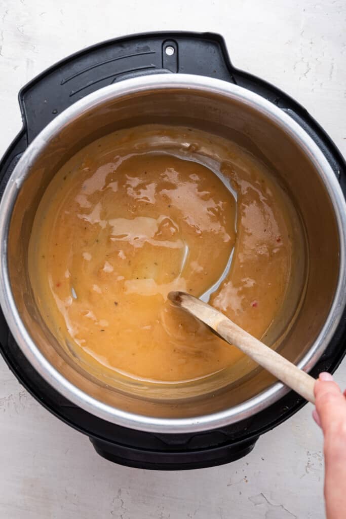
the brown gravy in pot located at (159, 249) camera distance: 62.3 centimetres
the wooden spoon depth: 50.2 centimetres
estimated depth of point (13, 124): 62.5 centimetres
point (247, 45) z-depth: 63.1 centimetres
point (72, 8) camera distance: 62.7 centimetres
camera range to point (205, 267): 62.1 centimetres
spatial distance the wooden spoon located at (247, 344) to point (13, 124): 27.5 centimetres
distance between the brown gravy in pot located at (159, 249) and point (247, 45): 18.4 centimetres
